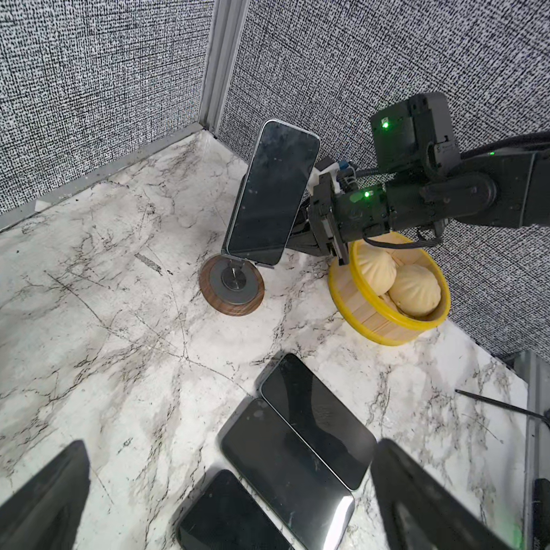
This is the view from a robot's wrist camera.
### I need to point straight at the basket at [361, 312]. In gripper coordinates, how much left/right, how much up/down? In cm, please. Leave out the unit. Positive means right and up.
[19.1, -14.3]

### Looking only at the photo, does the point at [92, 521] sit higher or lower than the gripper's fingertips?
lower

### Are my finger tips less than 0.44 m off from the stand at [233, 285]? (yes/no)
yes

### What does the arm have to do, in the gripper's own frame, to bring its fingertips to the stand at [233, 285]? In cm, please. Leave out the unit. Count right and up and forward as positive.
[0.9, -10.5, 31.3]

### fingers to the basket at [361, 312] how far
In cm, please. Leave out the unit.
38.9

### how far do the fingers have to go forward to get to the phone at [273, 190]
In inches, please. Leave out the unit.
11.4

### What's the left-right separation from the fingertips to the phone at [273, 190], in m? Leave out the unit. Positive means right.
0.054

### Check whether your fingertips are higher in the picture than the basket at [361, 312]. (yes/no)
no

